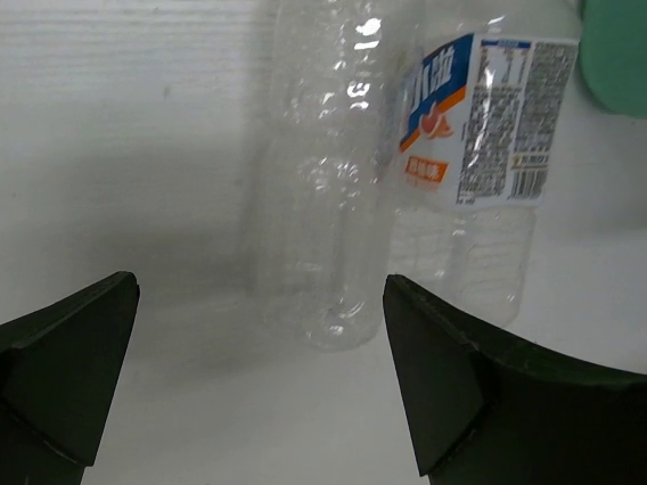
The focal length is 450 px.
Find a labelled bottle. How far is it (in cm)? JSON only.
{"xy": [488, 149], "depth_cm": 18.7}
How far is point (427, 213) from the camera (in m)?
0.26
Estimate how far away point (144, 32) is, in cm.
19.0
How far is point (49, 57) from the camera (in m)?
0.18
